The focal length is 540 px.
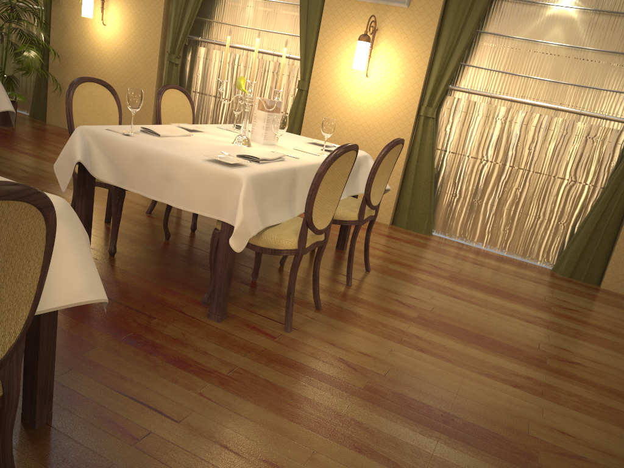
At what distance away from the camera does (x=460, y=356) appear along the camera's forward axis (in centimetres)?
278

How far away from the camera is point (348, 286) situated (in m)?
3.42

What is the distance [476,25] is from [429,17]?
1.31 ft

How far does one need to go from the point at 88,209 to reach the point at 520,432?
2.36 meters

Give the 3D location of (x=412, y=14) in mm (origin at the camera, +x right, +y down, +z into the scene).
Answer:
(867, -1901, 4675)

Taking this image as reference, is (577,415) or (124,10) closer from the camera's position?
(577,415)

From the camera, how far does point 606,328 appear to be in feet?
11.7

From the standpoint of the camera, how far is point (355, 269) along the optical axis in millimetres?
3744

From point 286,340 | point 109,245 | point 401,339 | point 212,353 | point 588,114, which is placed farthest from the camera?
point 588,114

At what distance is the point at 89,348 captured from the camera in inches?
87.4

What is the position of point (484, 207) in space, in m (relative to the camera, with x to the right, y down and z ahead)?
(1.56, -0.24, 4.90)

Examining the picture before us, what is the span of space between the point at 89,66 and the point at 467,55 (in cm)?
426

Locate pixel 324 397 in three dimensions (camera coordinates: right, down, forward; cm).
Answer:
(5, 67, 220)

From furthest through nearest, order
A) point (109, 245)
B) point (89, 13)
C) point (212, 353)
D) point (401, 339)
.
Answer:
point (89, 13), point (109, 245), point (401, 339), point (212, 353)

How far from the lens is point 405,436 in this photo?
206 cm

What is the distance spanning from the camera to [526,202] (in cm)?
473

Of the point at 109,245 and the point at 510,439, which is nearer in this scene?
the point at 510,439

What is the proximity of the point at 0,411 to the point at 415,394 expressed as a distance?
164 cm

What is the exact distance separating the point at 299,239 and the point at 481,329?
132 cm

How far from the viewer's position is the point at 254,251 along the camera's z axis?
370cm

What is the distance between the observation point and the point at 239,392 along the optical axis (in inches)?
83.5

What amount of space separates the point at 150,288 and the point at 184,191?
640 millimetres
